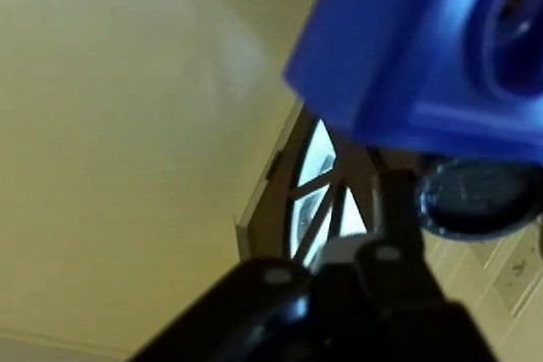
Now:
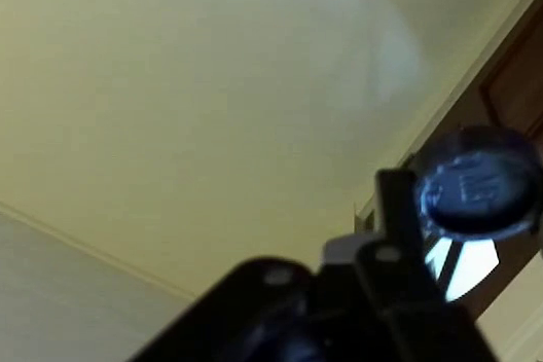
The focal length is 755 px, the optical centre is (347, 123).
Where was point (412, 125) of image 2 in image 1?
[274, 121]
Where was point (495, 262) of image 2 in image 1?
hidden
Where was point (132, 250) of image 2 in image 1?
[7, 313]
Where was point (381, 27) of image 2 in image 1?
[218, 28]
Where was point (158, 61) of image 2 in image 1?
out of view
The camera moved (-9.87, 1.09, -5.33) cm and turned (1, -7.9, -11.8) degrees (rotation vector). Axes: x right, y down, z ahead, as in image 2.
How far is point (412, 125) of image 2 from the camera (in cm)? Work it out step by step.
Match in image 1: (274, 121)
Lens distortion: small
Corrected for the turn = (274, 121) rotated by (-1, 7.9, 11.8) degrees = (378, 130)
Disparity in x = 378 − 412 = -34 px
Pixels from centre = 378 − 347 = 31 px
Depth = (focal length × move right − pixels from centre × move ahead) ÷ disparity = (755 × (-9.87) − 31 × (-5.33)) ÷ (-34) = (-7451.85 − (-165.23)) ÷ (-34) = -7286.62 ÷ (-34) = 214.3 cm
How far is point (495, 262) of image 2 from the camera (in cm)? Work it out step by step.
Match in image 1: hidden, so can't triangulate
Estimated depth ≈ 143.1 cm
